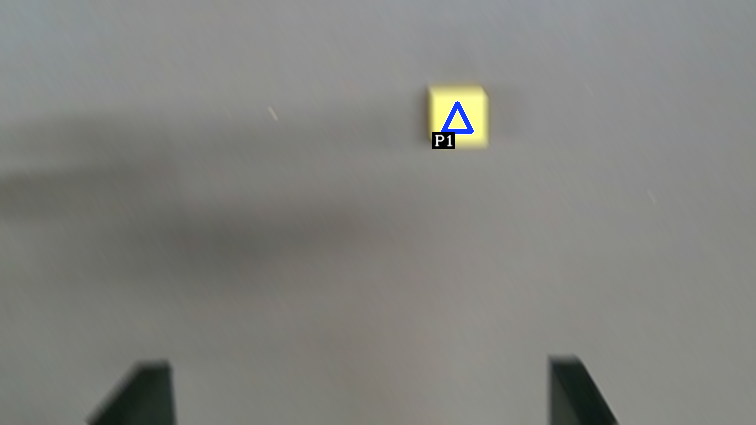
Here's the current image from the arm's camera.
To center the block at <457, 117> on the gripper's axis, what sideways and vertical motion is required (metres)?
0.063 m right, then 0.031 m up

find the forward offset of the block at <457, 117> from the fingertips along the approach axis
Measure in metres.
0.431 m

